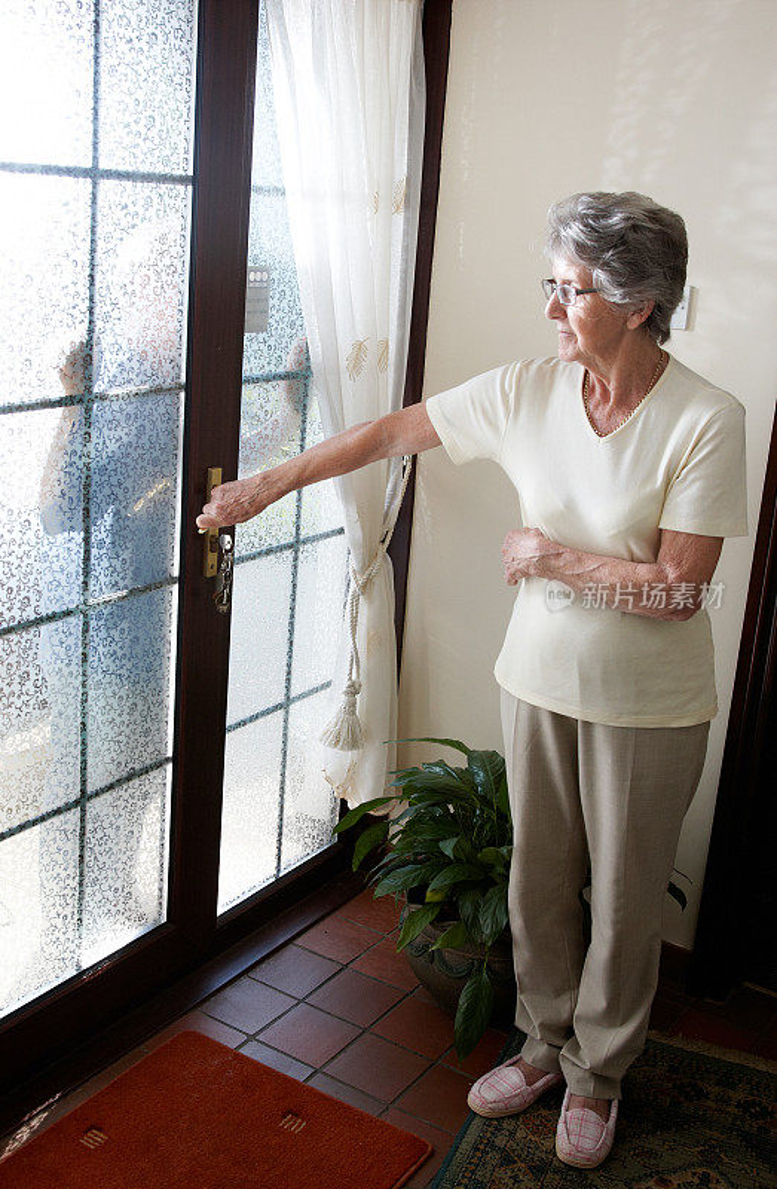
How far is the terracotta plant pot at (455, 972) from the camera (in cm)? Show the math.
Edges: (404, 956), (512, 956)
True size ~ 23.6 cm
Size in pixels = 512 - 404 = 108 px
Focal length ~ 1240 px
Distance = focal length * true size / size in pixels = 1240 * 23.6 / 108 = 271.0 cm
